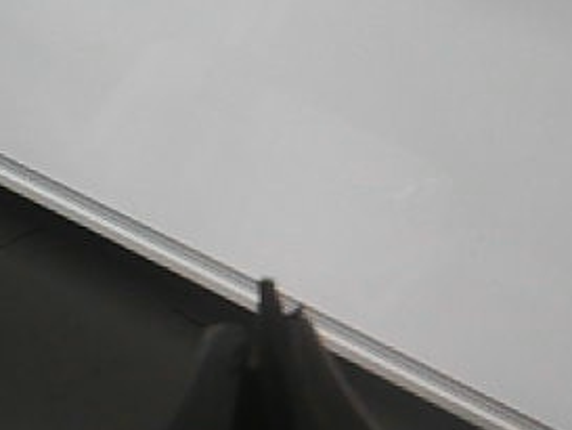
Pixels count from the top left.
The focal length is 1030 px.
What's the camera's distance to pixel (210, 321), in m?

about 1.283 m

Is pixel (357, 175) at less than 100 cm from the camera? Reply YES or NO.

YES

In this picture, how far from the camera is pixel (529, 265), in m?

about 0.458 m

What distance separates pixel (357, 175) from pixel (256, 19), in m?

about 0.084 m

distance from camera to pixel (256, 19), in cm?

about 45.3 cm

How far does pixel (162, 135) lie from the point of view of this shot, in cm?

about 50.2 cm

